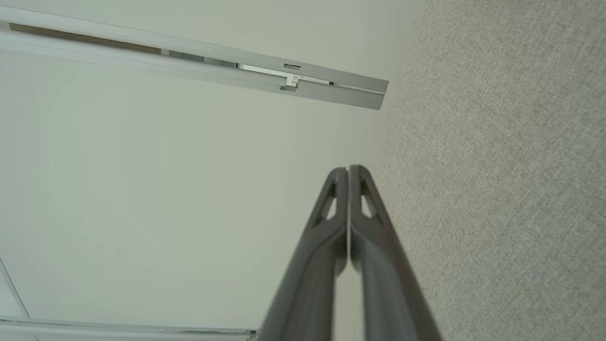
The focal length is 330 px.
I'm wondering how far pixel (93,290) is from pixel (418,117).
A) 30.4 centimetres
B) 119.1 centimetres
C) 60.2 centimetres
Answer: B
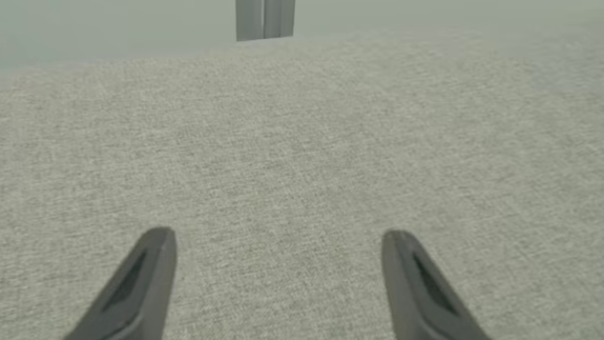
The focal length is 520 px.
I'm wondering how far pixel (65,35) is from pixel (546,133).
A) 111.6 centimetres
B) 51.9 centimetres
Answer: B
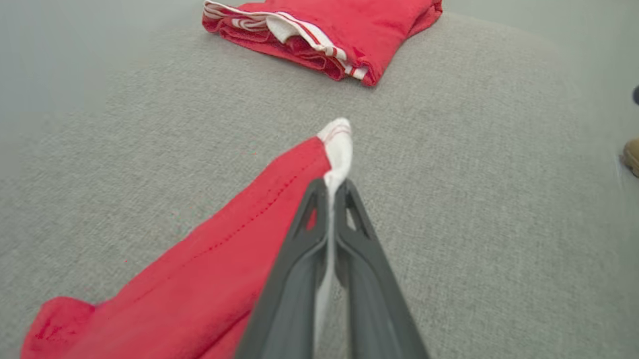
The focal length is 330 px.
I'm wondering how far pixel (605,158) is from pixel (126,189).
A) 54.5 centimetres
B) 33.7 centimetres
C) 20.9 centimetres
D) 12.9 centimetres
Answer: B
